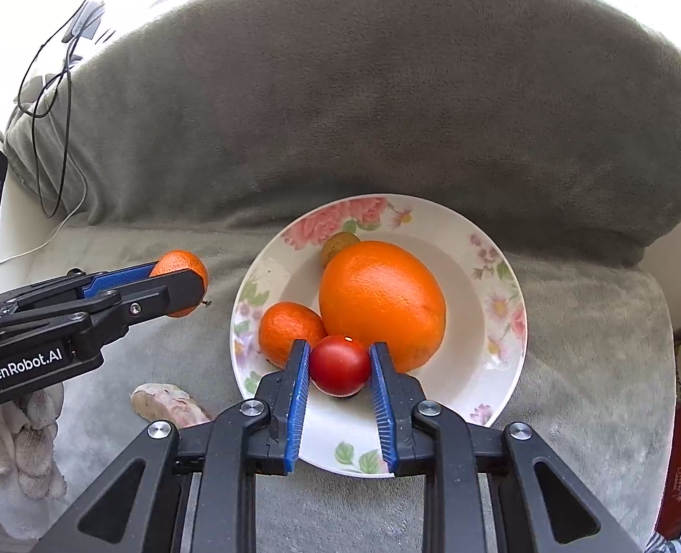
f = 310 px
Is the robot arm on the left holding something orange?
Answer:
Yes, it is.
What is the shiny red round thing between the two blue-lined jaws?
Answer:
It looks like a small tomato.
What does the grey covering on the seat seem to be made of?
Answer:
Soft, plush fabric
Please determine how far apart the red tomato at <340, 372> and the spot at <384, 108> are.
Answer:
143mm
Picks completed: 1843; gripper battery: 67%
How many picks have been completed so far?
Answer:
1843 picks have been completed.
